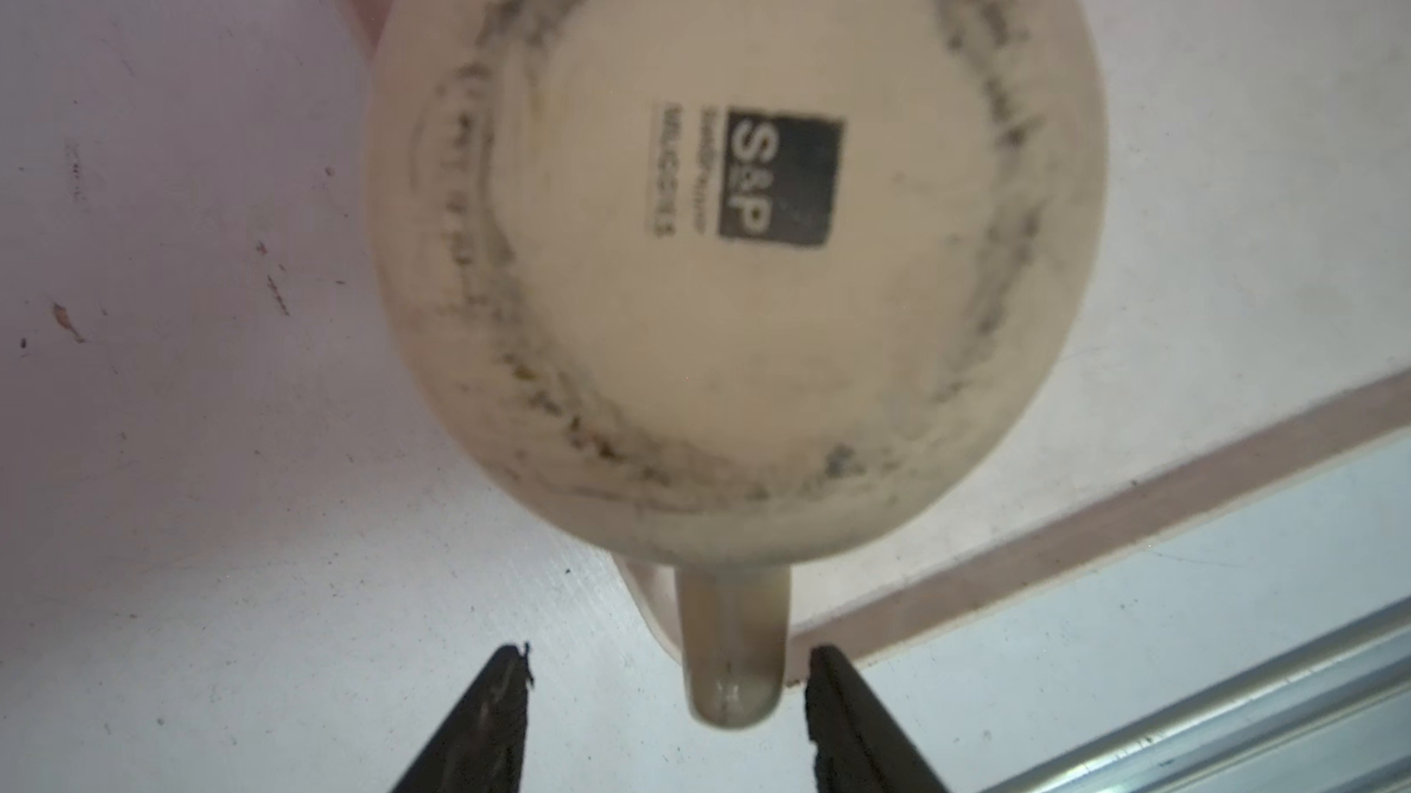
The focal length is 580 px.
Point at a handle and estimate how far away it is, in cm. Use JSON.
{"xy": [732, 655], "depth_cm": 9.1}
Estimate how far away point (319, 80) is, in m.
0.137
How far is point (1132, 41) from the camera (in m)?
0.131
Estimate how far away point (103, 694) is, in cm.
17.0
